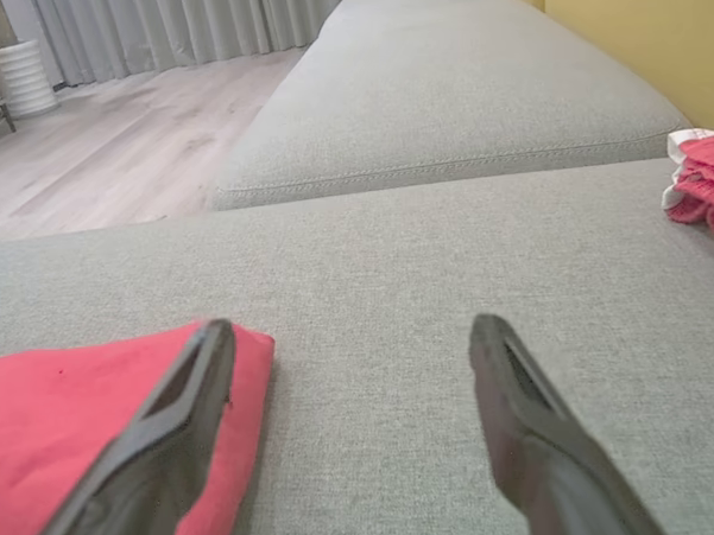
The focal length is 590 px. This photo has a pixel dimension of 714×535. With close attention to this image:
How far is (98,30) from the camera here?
3.786 m

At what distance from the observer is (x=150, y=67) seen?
3.870 metres

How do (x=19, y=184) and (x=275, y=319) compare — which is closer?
(x=275, y=319)

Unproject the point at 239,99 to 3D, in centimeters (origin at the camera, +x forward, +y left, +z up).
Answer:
(266.2, 53.4, 76.3)

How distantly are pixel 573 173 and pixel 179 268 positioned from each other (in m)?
0.297

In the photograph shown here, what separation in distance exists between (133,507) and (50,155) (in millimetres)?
2620

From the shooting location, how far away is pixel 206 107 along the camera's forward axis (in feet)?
8.678

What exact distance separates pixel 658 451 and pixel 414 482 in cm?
8.8

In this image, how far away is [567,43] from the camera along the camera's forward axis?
882 millimetres

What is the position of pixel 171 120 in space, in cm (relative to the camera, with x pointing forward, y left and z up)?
(250.7, 79.4, 63.1)

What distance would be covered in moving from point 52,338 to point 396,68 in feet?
2.197

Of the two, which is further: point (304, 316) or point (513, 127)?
point (513, 127)

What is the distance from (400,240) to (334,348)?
0.111 metres

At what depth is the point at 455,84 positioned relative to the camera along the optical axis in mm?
739

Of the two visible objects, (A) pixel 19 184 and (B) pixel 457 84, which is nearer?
(B) pixel 457 84

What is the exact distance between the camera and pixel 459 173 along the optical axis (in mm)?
623

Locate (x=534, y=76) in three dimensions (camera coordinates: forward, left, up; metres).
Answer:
(0.726, -0.216, 0.233)

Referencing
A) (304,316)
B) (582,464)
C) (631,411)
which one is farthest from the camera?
(304,316)

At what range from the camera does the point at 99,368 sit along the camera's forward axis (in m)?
0.248

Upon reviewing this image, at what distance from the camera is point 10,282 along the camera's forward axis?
41.2 cm

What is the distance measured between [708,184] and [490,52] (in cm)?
63.1

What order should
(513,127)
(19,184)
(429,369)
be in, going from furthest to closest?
1. (19,184)
2. (513,127)
3. (429,369)

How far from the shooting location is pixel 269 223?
1.428 feet
